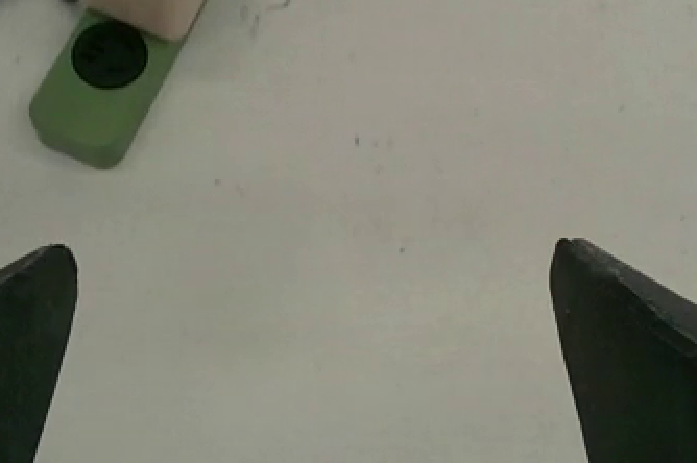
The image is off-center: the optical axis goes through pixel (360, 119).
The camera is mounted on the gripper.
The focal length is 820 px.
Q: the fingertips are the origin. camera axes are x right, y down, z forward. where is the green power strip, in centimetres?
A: (-12.2, -3.3, 24.6)
